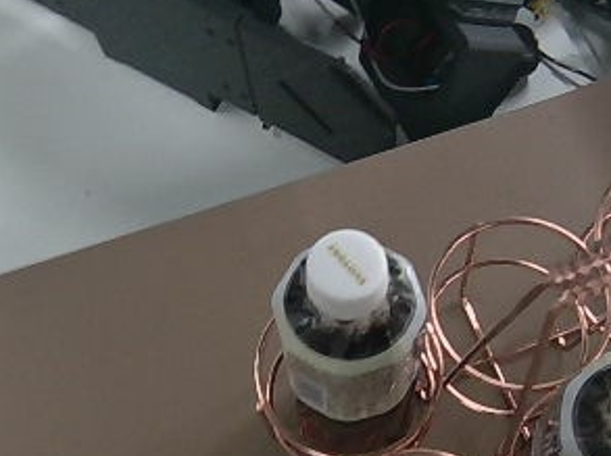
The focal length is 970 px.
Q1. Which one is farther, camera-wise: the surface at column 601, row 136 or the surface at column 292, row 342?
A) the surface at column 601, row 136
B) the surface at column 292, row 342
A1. A)

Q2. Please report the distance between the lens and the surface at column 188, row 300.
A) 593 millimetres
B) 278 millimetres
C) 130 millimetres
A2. A)

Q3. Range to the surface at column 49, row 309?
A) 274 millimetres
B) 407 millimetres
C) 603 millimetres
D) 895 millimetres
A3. C)

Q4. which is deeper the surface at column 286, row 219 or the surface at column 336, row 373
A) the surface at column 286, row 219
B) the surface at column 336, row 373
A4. A)

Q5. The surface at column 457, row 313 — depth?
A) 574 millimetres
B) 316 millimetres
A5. A)

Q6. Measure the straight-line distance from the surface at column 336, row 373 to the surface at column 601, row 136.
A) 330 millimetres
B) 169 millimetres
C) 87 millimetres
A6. A)

